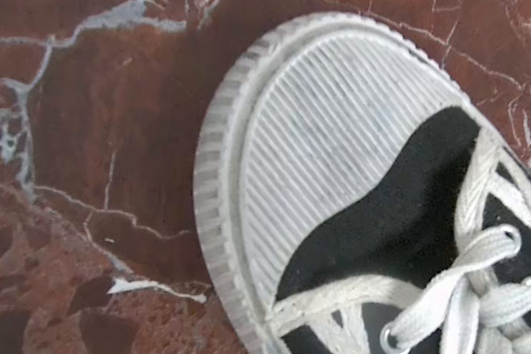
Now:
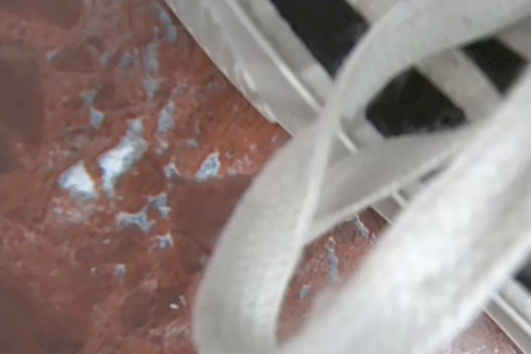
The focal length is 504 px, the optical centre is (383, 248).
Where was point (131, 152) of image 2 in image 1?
out of view
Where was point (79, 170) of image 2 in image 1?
out of view
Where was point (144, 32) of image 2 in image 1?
out of view
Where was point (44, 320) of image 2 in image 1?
out of view
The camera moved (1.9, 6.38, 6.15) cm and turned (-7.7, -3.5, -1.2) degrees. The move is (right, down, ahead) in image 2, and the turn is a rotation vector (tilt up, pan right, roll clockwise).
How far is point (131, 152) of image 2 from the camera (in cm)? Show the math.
Match in image 1: out of view, so can't triangulate
Depth by eye: about 10.4 cm
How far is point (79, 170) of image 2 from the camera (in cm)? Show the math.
Match in image 1: out of view, so can't triangulate
Depth by eye: about 10.2 cm
